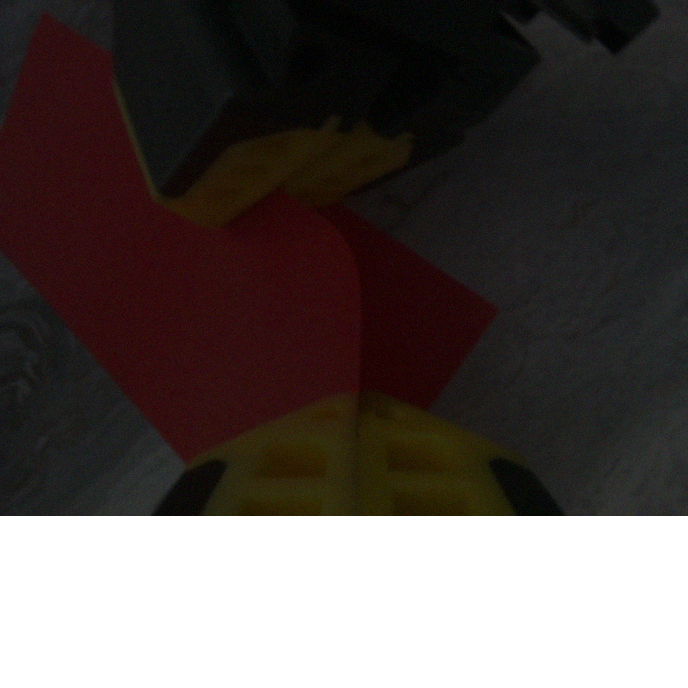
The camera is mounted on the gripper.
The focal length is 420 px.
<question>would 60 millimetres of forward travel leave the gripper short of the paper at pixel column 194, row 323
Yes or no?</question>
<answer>No</answer>
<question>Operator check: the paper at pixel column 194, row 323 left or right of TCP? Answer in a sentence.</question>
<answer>I'm going with left.</answer>
